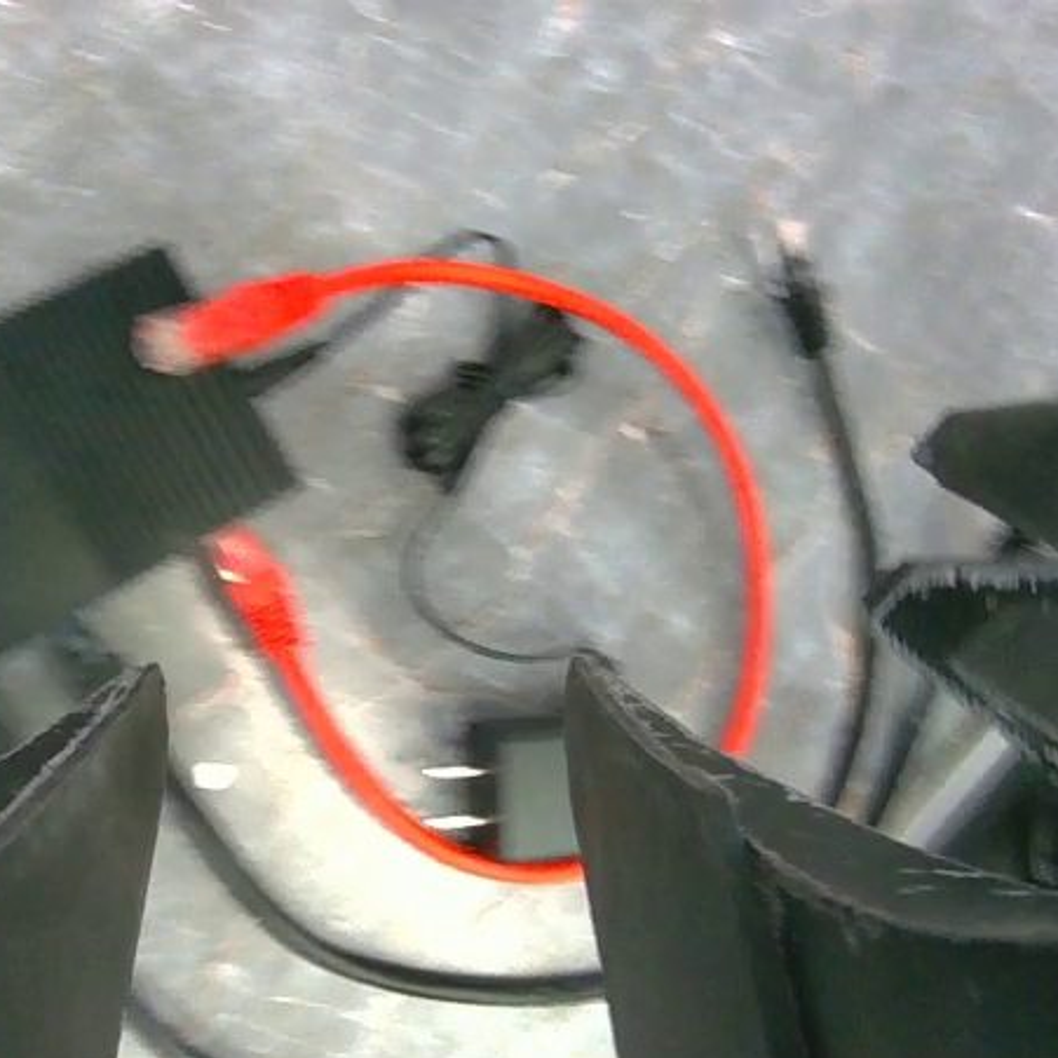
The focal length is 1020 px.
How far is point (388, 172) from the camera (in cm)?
28.2
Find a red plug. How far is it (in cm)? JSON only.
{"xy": [207, 329], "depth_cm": 22.5}
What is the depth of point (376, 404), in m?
0.276
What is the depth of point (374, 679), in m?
0.271
